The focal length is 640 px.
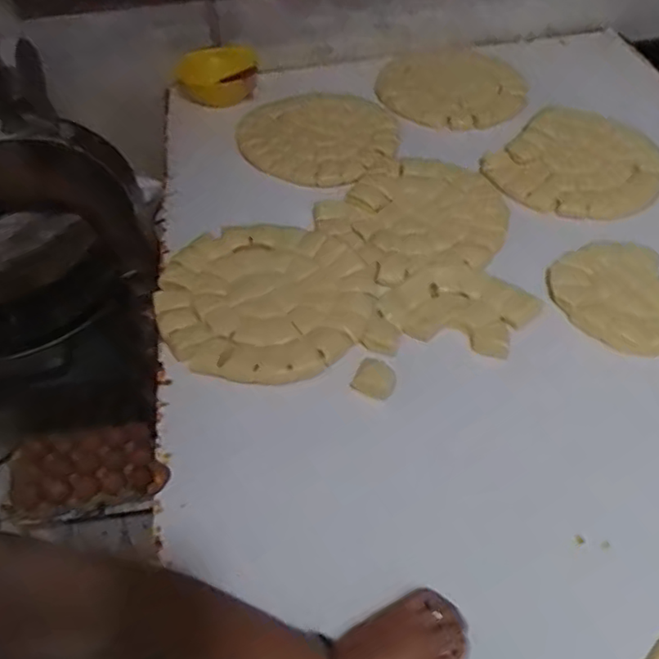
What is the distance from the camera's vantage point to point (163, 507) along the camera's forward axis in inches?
27.30

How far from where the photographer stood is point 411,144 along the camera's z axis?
112.1 cm

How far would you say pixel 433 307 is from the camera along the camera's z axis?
86.6cm

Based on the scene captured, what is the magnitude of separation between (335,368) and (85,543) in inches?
26.27

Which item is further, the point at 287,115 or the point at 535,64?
the point at 535,64

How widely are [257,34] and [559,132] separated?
66.8 cm

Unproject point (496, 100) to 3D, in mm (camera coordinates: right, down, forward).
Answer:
(310, -423, 1192)

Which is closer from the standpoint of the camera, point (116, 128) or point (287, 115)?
point (287, 115)

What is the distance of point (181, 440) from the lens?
0.75 meters

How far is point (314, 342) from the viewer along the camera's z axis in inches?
32.38

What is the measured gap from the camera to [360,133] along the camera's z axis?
44.41 inches

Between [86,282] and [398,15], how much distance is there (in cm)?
94.6

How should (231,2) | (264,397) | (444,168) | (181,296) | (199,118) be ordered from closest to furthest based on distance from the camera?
1. (264,397)
2. (181,296)
3. (444,168)
4. (231,2)
5. (199,118)

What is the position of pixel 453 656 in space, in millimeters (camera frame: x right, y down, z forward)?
(109, 289, 568)

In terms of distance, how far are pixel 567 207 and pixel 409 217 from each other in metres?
0.25

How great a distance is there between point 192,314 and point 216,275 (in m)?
0.09

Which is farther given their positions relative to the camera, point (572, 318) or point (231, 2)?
point (231, 2)

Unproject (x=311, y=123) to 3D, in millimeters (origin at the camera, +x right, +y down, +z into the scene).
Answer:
(-33, -369, 1152)

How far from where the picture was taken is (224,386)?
791mm

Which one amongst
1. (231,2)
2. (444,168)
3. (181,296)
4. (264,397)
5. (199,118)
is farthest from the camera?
(199,118)

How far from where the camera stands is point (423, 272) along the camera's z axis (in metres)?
0.90

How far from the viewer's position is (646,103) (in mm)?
1169

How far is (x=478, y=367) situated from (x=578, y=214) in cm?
36.9
